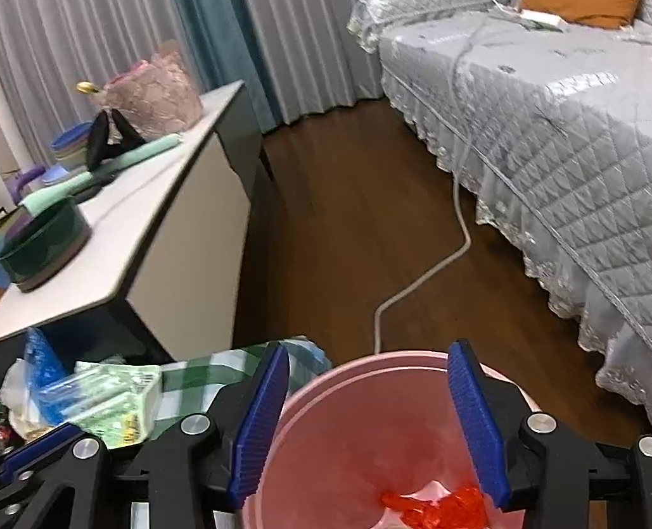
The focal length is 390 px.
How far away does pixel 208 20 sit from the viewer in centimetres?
161.7

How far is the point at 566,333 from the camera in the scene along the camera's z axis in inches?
23.16

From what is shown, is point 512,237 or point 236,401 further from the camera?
point 512,237

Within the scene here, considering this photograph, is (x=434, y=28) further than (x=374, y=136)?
No

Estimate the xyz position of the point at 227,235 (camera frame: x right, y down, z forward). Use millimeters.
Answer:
(-184, -54, 709)

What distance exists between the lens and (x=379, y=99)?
2.010 meters

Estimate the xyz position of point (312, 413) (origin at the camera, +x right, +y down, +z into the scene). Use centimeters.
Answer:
(-1.4, 13.8, 34.3)

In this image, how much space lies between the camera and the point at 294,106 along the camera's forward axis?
2.023 metres

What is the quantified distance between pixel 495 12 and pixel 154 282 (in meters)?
1.487

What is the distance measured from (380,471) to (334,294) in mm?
489

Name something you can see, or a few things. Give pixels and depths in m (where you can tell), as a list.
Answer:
- white cable (431, 272)
- pink bin (355, 449): 0.383 m
- red wrapper (444, 519): 0.381 m
- white side table (134, 247): 0.381 m
- green bowl (45, 247): 0.388 m

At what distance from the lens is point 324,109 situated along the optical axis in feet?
6.739

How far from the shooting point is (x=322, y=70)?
1917 mm

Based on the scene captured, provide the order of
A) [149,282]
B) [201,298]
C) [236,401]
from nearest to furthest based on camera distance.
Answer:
[236,401] < [149,282] < [201,298]

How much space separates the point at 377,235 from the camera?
1.001 metres

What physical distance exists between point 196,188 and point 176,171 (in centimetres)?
6.1

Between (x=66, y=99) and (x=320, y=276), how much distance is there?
199.8 centimetres

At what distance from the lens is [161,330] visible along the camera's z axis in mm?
391
